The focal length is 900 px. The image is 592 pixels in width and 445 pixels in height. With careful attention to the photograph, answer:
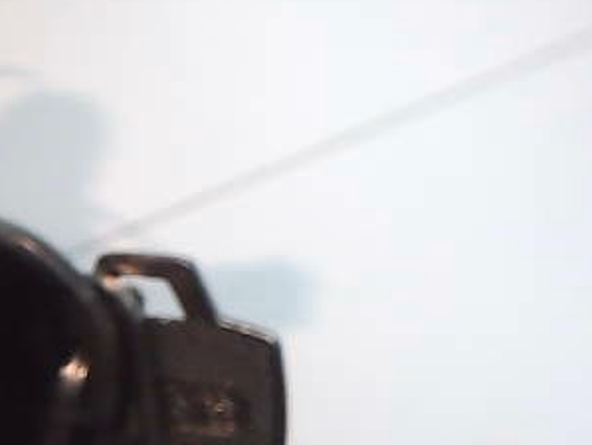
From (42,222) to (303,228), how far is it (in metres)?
0.133

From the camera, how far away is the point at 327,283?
41.6 cm

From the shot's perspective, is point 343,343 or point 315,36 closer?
point 343,343

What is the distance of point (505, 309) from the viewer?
402mm

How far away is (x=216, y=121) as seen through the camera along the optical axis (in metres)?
0.475

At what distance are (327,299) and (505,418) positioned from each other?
0.305 feet

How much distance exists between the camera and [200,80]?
0.492 meters

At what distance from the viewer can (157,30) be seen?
515mm

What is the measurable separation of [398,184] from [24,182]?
193mm

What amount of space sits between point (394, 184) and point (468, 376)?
0.105m

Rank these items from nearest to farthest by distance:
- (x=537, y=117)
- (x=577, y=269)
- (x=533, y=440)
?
(x=533, y=440)
(x=577, y=269)
(x=537, y=117)

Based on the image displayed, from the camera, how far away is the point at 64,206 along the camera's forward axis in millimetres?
453

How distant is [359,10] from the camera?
0.508 meters

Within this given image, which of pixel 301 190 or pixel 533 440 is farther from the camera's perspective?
pixel 301 190

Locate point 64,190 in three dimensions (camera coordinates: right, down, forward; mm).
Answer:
(-119, -16, 459)

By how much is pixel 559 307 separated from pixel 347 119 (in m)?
0.143

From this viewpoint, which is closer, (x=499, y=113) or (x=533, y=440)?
(x=533, y=440)

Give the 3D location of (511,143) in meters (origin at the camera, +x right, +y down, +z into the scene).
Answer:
(0.105, -0.038, 0.450)

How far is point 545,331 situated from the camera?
0.395 meters

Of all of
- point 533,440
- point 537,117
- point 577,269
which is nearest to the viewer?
point 533,440

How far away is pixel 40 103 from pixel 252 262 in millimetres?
161

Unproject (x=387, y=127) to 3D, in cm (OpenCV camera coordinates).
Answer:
(4.6, -4.8, 46.3)

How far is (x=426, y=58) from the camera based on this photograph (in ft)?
1.591
